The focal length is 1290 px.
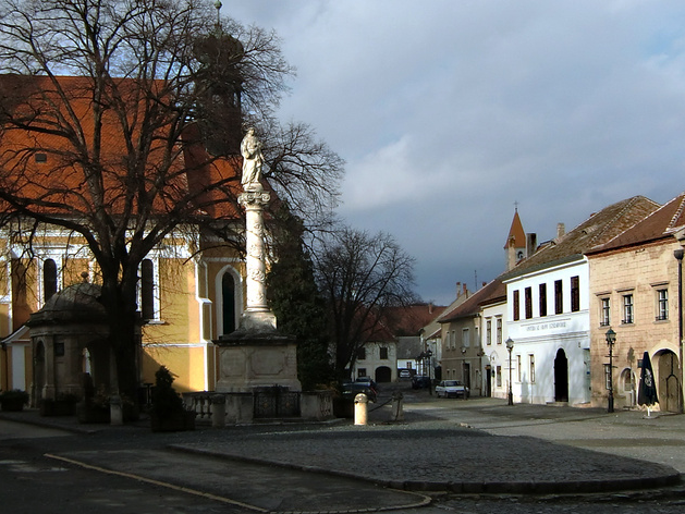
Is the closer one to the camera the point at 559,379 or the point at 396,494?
the point at 396,494

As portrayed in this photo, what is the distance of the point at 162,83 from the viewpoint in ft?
114

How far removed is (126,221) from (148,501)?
61.2 feet

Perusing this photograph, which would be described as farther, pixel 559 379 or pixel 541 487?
pixel 559 379

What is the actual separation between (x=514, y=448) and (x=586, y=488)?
738 centimetres

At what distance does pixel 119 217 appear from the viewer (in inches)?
1368

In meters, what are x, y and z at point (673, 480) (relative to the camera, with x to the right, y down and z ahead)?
(4.28, 2.87, 17.19)

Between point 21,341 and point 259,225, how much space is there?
2488 cm

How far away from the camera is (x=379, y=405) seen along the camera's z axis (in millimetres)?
42030

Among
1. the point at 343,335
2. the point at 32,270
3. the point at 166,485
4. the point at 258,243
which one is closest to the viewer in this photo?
the point at 166,485

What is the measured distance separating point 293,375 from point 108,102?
29.0 feet

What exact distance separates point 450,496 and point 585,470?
9.64 feet

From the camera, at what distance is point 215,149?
119 feet

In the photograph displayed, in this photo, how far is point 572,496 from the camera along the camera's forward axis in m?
16.2

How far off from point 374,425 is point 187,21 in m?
11.5

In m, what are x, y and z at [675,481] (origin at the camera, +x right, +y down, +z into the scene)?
(4.31, 2.89, 17.21)

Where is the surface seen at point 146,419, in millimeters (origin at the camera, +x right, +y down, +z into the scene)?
(-5273, 4336, 35219)

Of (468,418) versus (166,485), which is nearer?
(166,485)

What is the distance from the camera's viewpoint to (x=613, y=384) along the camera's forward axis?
46.9m

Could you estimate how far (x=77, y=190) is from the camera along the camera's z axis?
36059mm

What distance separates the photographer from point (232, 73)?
34.0 metres

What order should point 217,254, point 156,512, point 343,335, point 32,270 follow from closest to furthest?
point 156,512 → point 32,270 → point 217,254 → point 343,335

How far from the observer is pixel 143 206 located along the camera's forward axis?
110 feet
